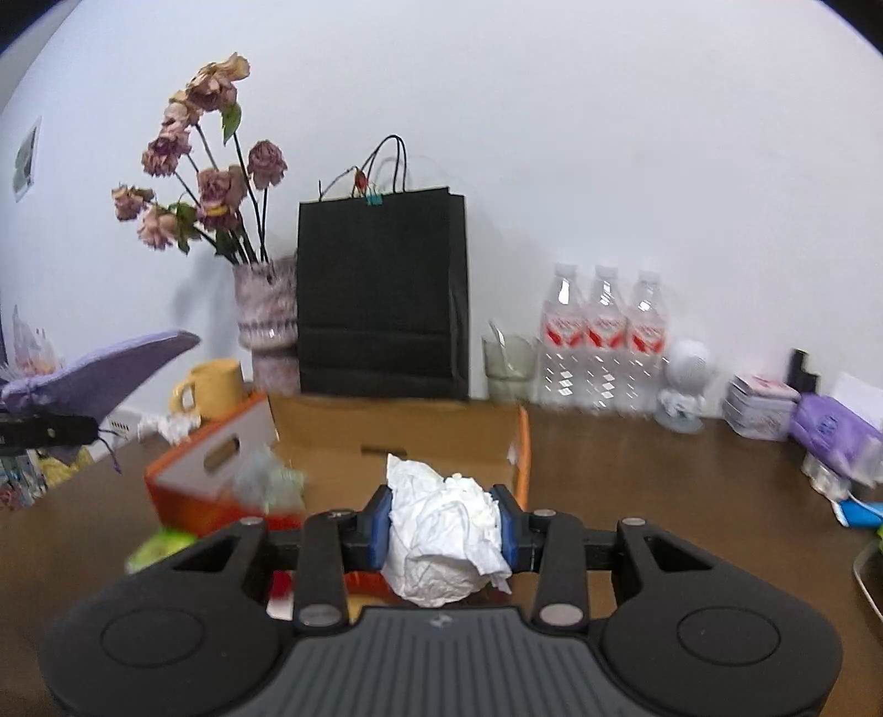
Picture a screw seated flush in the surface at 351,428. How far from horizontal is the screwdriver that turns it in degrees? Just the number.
1
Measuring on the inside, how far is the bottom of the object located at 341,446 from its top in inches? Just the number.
2.8
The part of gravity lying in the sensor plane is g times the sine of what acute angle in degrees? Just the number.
75
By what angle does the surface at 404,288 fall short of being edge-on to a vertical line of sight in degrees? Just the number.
3
